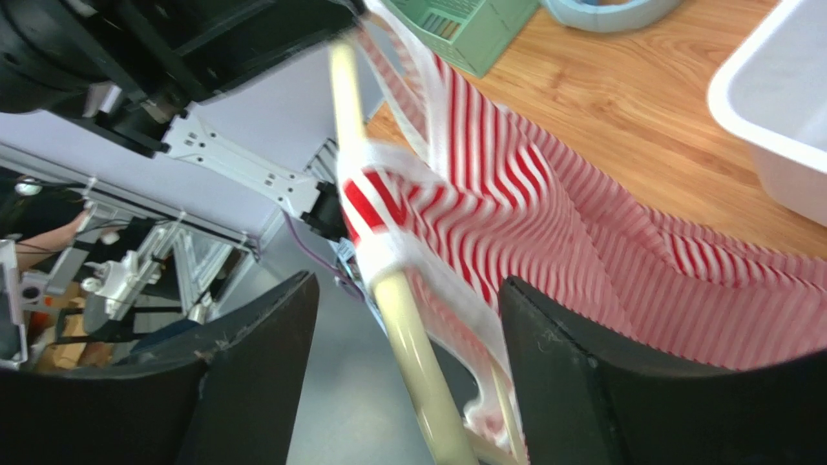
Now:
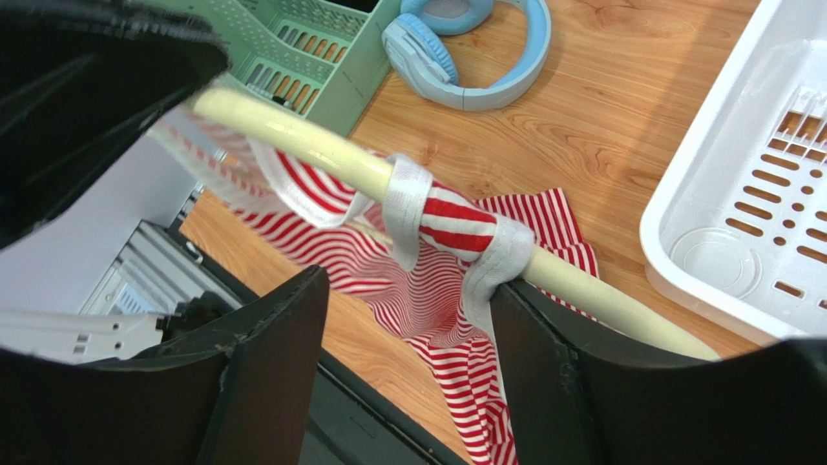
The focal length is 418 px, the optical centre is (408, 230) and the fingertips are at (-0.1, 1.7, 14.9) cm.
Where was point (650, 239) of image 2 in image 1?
[718, 95]
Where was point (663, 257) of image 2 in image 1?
[728, 112]
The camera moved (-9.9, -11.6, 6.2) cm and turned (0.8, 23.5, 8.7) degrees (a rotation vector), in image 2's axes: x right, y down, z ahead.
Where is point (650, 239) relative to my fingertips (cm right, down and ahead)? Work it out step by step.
Same point in image 1: (718, 95)
Lens distortion: small
Without the rotation = (718, 95) rotated by (-0.8, -23.5, -8.7) degrees = (487, 98)
Shift in x = 487 − 650 = -163 px
Pixels from centre = 487 − 408 = 79 px
Depth = (focal length × move right − pixels from centre × move ahead) / shift = (418 × (-9.9) − 79 × 6.2) / (-163) = (-4138.2 − 489.8) / (-163) = -4628 / (-163) = 28.4 cm
Right of the camera ≈ 16.6 cm
Down from the camera ≈ 0.6 cm
Offset = (right, down, depth) − fingertips = (16.6, 0.6, 28.4) − (-0.1, 1.7, 14.9) = (16.7, -1.1, 13.5) cm
If I closed now, would that point be between the fingertips? no
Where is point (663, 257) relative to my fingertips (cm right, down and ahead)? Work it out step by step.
Same point in image 1: (728, 112)
Lens distortion: small
Without the rotation = (728, 112) rotated by (-0.8, -23.5, -8.7) degrees = (496, 111)
Shift in x = 496 − 663 = -167 px
Pixels from centre = 496 − 408 = 88 px
Depth = (focal length × move right − pixels from centre × move ahead) / shift = (418 × (-9.9) − 88 × 6.2) / (-167) = (-4138.2 − 545.6) / (-167) = -4683.8 / (-167) = 28.0 cm
Right of the camera ≈ 17.3 cm
Down from the camera ≈ 1.8 cm
Offset = (right, down, depth) − fingertips = (17.3, 1.8, 28.0) − (-0.1, 1.7, 14.9) = (17.4, 0.1, 13.1) cm
If I closed now, would that point be between the fingertips? no
